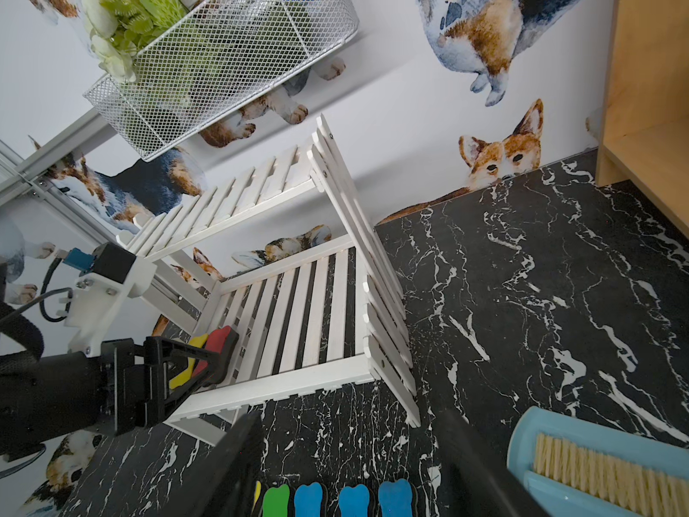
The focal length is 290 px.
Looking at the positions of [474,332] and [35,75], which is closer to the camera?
[474,332]

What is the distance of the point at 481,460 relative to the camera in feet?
0.22

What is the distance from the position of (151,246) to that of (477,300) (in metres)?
0.44

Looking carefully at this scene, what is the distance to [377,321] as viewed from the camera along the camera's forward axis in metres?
0.29

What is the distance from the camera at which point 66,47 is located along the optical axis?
0.52 m

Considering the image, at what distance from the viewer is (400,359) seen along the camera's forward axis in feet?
1.12

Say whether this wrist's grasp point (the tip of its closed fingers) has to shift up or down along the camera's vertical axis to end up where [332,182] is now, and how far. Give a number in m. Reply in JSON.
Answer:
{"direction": "up", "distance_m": 0.122}

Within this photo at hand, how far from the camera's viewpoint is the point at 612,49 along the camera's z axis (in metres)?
0.34

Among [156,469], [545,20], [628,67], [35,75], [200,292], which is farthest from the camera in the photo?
[200,292]

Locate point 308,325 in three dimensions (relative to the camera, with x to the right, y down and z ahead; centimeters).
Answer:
(-4.4, 7.7, 35.9)

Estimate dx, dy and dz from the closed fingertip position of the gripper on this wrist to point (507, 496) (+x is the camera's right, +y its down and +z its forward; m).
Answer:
(0.031, -0.006, -0.036)

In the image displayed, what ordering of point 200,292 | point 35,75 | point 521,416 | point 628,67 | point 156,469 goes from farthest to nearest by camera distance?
point 200,292, point 35,75, point 156,469, point 628,67, point 521,416

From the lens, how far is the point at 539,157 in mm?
557

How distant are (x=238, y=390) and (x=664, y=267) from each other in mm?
517

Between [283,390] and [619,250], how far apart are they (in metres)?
0.45

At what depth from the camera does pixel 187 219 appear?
35.6 centimetres

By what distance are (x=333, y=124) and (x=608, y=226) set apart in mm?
471

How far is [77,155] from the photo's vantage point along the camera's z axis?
2.163 feet

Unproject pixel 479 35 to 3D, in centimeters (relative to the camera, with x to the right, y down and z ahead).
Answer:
(21.1, -32.5, 45.1)

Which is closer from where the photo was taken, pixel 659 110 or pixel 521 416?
pixel 521 416

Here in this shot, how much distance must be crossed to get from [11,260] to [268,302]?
63.2 cm

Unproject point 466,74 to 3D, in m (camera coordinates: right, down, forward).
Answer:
(0.206, -0.289, 0.486)

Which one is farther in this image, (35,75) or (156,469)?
(35,75)

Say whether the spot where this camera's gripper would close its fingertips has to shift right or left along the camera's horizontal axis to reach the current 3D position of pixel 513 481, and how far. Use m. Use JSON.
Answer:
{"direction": "right", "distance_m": 0.034}

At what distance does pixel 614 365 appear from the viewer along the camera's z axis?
0.980 feet

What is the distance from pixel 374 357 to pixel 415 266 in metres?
0.29

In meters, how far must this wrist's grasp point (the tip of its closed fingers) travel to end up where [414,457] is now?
0.30
